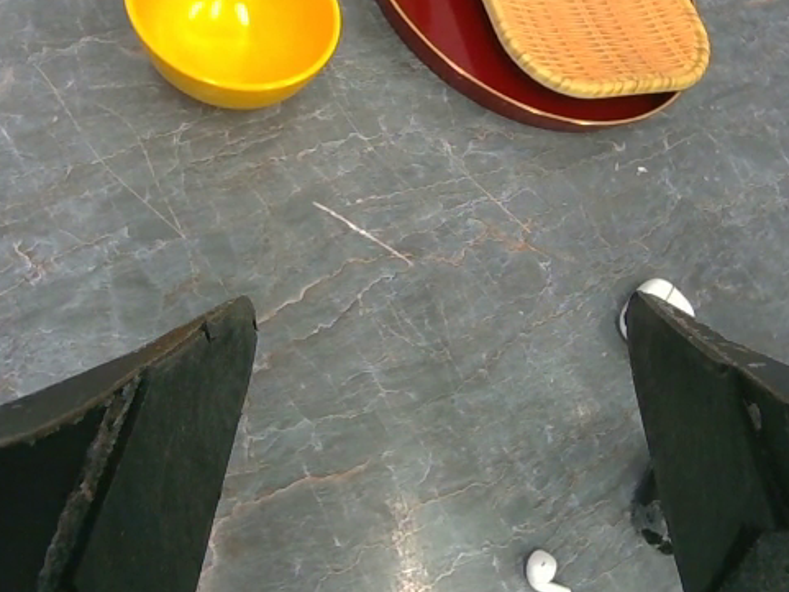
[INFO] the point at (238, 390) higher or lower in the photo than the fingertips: Lower.
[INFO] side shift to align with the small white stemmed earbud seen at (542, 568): Right by 5.1 centimetres.
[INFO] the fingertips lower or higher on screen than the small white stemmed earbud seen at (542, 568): Higher.
